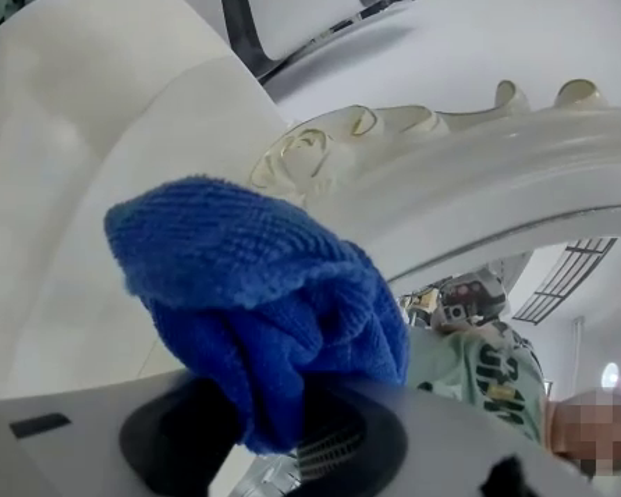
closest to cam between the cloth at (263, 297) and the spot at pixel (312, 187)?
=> cloth at (263, 297)
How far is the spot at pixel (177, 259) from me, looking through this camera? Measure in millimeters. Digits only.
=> 60
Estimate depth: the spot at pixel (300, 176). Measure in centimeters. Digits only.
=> 16.9
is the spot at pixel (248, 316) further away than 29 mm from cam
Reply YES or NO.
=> YES
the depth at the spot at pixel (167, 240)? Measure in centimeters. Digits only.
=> 5.9
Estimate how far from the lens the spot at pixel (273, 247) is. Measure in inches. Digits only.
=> 2.6
